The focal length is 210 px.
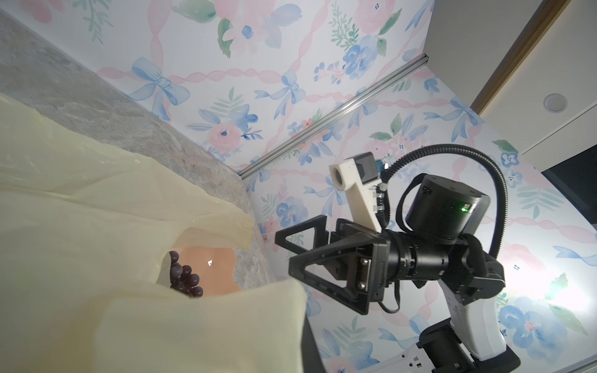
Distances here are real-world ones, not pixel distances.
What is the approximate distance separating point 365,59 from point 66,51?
84.6cm

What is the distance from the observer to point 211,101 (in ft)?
2.156

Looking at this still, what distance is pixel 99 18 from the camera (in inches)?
16.09

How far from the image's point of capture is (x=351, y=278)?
210mm

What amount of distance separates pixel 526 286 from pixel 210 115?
3.585ft

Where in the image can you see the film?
(162,322)

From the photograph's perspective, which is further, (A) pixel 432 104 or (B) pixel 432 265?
(A) pixel 432 104

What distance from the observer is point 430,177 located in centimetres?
24.8

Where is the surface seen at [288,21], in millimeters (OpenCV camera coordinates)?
(-15, -437, 571)

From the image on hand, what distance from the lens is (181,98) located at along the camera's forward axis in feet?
1.993

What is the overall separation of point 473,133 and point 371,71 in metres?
0.438

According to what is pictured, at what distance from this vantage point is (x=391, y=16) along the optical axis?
692mm

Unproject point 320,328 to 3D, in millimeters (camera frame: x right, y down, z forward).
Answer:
(97, 467, 764)

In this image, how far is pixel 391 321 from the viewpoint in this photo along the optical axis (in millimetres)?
700

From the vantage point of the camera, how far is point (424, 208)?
241 millimetres

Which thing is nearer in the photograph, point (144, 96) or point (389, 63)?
point (144, 96)

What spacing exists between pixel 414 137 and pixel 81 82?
993 millimetres

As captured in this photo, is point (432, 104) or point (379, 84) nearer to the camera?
point (432, 104)
